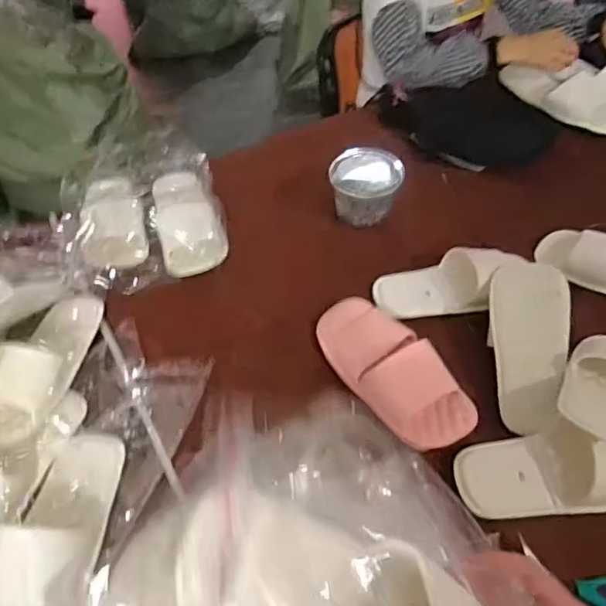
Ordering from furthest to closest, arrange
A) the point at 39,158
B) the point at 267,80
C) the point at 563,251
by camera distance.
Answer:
the point at 267,80 > the point at 39,158 > the point at 563,251

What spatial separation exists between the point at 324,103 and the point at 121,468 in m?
1.054

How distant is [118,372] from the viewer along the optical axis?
0.746m

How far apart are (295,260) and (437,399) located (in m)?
0.318

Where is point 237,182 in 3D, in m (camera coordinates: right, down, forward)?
(-0.112, -0.205, 0.976)

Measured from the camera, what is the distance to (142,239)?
889 mm

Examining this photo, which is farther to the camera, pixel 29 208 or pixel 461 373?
pixel 29 208

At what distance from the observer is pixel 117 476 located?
2.168 ft

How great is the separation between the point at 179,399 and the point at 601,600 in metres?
0.496

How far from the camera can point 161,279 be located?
0.854m

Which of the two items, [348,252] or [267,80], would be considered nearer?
[348,252]

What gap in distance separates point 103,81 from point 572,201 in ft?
3.843

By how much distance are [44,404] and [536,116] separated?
0.970m

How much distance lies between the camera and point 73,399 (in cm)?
71.8

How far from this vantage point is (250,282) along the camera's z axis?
86.2cm

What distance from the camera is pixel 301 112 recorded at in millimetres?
2318

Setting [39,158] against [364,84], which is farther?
[39,158]

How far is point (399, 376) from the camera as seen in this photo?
70.2 cm

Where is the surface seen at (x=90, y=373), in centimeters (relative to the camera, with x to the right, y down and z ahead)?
(-27.7, 9.2, 74.4)

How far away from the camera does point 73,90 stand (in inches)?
57.02

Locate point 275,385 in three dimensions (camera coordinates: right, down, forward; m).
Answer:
(-0.035, 0.106, 0.738)

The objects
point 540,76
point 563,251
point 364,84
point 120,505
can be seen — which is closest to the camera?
point 120,505

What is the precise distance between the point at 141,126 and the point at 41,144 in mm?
271
